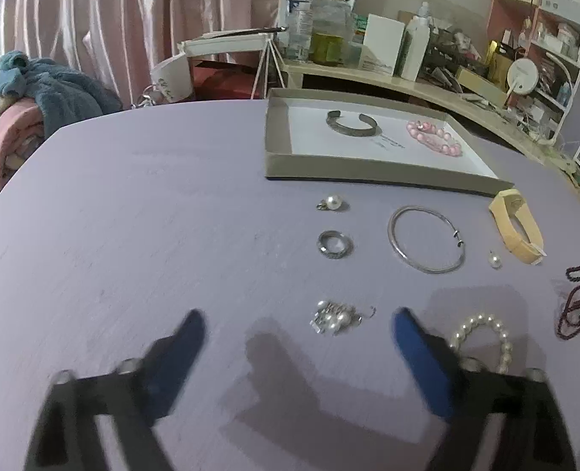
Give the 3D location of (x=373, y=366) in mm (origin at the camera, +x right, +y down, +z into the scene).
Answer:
(46, 73, 128)

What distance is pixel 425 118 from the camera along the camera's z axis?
0.354 meters

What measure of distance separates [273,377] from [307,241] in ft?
0.315

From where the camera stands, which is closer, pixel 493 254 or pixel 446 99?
pixel 493 254

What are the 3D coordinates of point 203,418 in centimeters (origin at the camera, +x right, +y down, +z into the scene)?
(-4.6, 9.3, 10.4)

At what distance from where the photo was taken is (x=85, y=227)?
0.182m

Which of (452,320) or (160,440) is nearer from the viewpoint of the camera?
(160,440)

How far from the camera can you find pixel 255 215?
0.199 m

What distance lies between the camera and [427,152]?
0.960 ft

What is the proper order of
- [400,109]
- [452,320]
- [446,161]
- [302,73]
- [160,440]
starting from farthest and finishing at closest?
1. [302,73]
2. [400,109]
3. [446,161]
4. [452,320]
5. [160,440]

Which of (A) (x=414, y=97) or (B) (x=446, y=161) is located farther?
(A) (x=414, y=97)

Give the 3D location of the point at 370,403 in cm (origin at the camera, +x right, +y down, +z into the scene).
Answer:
(4.2, 9.0, 11.3)

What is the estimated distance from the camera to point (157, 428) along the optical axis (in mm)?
96

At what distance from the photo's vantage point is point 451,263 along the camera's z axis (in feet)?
0.585

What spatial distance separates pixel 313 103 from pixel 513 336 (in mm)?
368

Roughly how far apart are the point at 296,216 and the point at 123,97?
1.105 meters

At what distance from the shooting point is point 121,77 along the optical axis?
0.751 meters

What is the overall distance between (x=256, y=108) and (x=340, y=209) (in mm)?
223

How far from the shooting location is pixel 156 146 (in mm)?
267

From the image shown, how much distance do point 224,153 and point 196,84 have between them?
475mm

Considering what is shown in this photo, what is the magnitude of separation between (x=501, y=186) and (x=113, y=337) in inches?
15.48

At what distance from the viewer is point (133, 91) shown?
805mm

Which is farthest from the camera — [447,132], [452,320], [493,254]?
[447,132]
